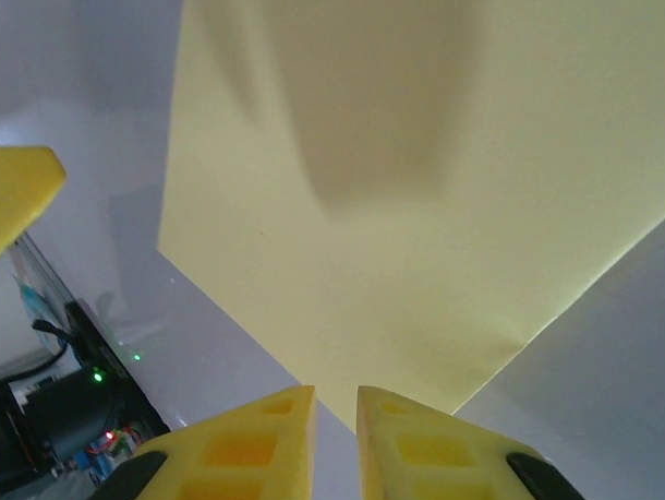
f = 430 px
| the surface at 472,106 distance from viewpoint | 7.7 cm |
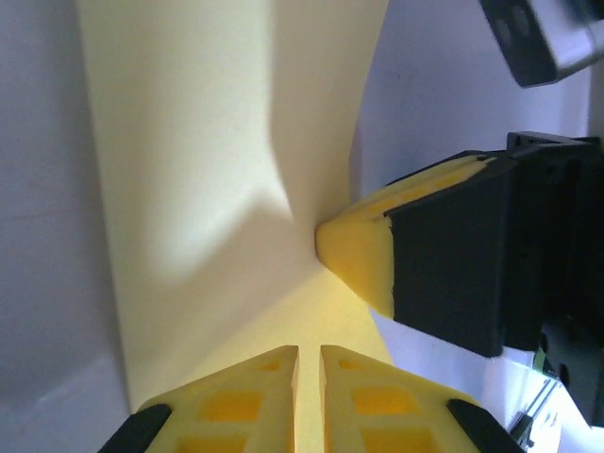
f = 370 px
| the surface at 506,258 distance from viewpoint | 10.5 cm |
